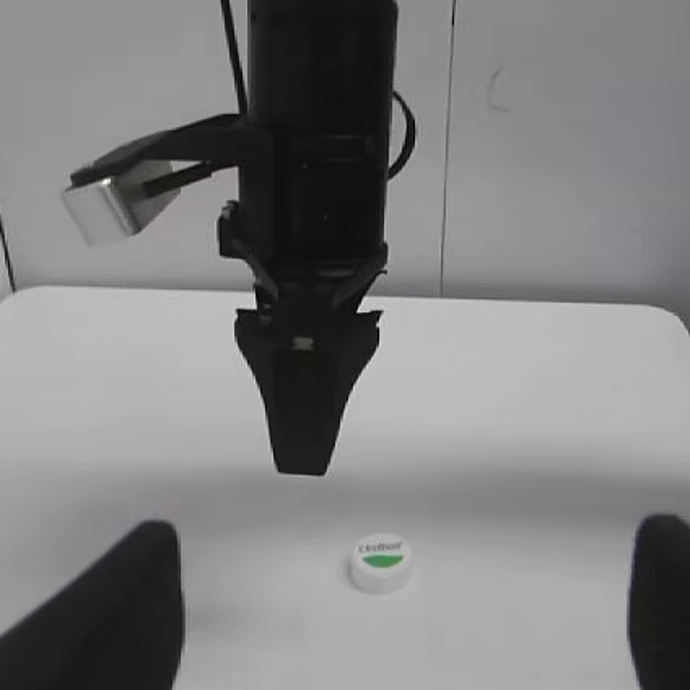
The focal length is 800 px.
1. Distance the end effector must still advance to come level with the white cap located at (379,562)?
It's 24.0 centimeters.
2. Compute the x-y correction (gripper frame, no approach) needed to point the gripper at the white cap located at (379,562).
The gripper should go 0.9 centimeters to the left and 17.5 centimeters down.
